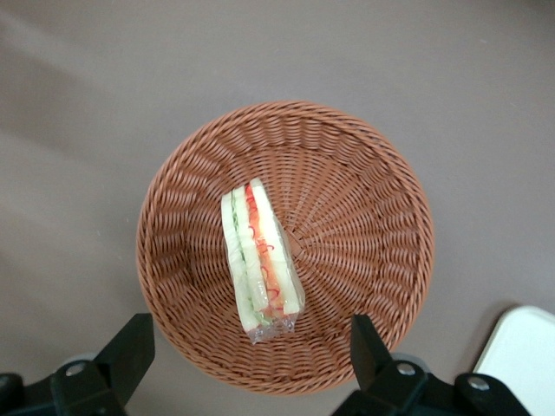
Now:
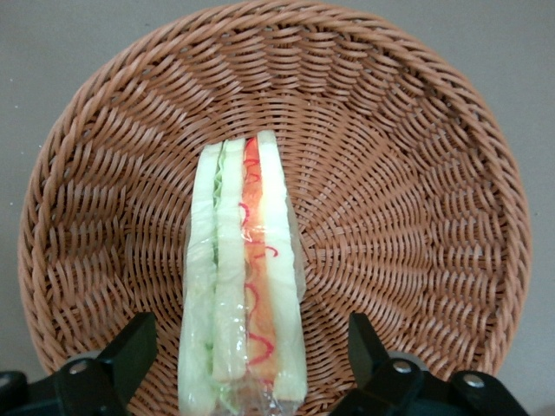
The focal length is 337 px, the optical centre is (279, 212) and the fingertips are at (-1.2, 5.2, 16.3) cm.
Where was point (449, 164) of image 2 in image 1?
[391, 198]
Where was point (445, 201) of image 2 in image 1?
[388, 221]
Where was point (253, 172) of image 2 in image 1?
[252, 205]
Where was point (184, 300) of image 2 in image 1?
[233, 283]
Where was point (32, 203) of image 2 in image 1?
[140, 253]
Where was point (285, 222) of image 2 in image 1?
[275, 230]
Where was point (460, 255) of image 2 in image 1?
[396, 254]
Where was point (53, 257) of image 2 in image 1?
[157, 280]
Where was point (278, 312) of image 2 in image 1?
[278, 275]
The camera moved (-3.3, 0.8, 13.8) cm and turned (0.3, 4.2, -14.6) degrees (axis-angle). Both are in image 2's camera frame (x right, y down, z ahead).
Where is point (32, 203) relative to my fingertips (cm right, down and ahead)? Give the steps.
Match in image 1: (140, 253)
Lens distortion: small
Without the rotation = (140, 253) rotated by (-0.3, -4.2, 14.6) degrees = (104, 215)
Disparity in x = 104 - 32 = 72 px
Pixels from centre = 104 - 279 = -175 px
Depth = (focal length × move right - pixels from centre × move ahead) / disparity = (337 × (-3.3) - (-175) × 13.8) / 72 = (-1112.1 - (-2415)) / 72 = 1302.9 / 72 = 18.1 cm
Right of the camera ≈ -13.4 cm
Down from the camera ≈ -0.5 cm
Offset = (right, down, depth) - fingertips = (-13.4, -0.5, 18.1) - (-1.2, 5.2, 16.3) = (-12.2, -5.7, 1.8) cm
Is that point where the fingertips would close? no
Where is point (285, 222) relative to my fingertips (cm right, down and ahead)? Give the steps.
Match in image 1: (275, 230)
Lens distortion: small
Without the rotation = (275, 230) rotated by (-0.3, -4.2, 14.6) degrees = (246, 227)
Disparity in x = 246 - 285 = -39 px
Pixels from centre = 246 - 279 = -33 px
Depth = (focal length × move right - pixels from centre × move ahead) / disparity = (337 × (-3.3) - (-33) × 13.8) / (-39) = (-1112.1 - (-455.4)) / (-39) = -656.7 / (-39) = 16.8 cm
Right of the camera = (x - centre x) × depth / focal length = (285 - 279) × 16.8 / 337 = 0.3 cm
Down from the camera = (y - centre y) × depth / focal length = (222 - 212) × 16.8 / 337 = 0.5 cm
Offset = (right, down, depth) - fingertips = (0.3, 0.5, 16.8) - (-1.2, 5.2, 16.3) = (1.5, -4.7, 0.5) cm
Is that point where the fingertips would close? no
